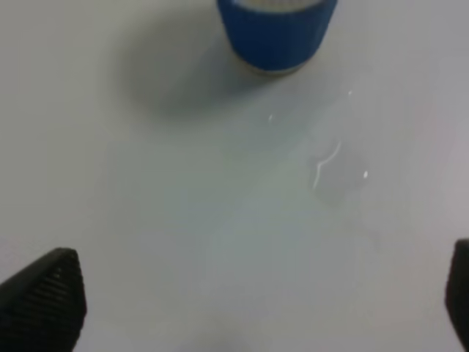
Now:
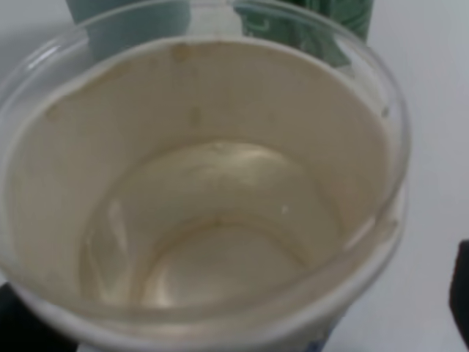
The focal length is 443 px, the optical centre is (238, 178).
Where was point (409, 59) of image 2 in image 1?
out of view
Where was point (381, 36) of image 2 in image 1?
out of view
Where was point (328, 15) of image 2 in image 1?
out of view
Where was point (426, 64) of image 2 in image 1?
out of view
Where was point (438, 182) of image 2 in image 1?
out of view
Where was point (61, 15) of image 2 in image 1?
out of view
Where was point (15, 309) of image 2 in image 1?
on the gripper
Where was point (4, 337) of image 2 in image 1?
on the gripper
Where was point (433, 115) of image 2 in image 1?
out of view
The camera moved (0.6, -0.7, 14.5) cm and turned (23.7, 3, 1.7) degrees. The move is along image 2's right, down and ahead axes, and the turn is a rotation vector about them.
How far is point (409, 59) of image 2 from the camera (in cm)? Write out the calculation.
Match in image 1: out of view, so can't triangulate
Depth by eye ~ 23.2 cm
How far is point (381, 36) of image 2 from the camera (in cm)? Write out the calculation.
Match in image 1: out of view, so can't triangulate
Depth by eye ~ 24.7 cm
